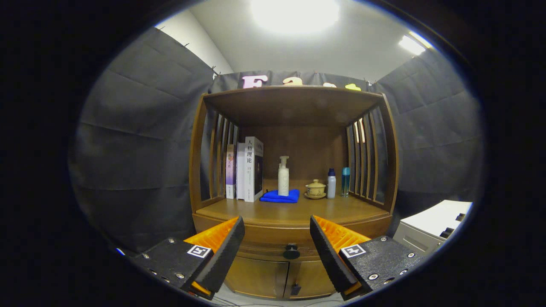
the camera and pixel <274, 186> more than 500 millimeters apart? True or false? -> true
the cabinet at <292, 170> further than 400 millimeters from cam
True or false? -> true
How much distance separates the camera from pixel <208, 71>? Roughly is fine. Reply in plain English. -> Depth: 1176 millimeters.
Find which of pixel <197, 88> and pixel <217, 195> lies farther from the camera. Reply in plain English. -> It would be pixel <197, 88>.
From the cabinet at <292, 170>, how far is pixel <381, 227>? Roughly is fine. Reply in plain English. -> Close to 467 millimeters.
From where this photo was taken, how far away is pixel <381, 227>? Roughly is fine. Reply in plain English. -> About 243 millimeters from the camera.
